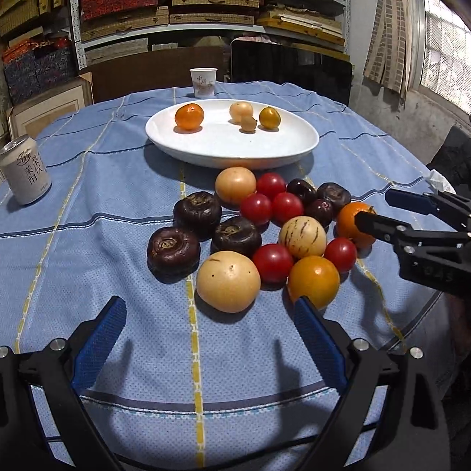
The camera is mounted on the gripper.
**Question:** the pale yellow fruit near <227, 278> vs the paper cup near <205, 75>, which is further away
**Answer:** It would be the paper cup.

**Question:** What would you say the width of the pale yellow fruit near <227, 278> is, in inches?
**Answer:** Around 1.6 inches, I'd say.

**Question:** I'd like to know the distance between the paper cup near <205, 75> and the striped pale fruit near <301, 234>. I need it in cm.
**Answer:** I get 51.7 centimeters.

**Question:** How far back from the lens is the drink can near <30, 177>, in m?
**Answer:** 0.219 meters or so.

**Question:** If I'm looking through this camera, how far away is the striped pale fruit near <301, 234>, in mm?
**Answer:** Approximately 155 millimeters.

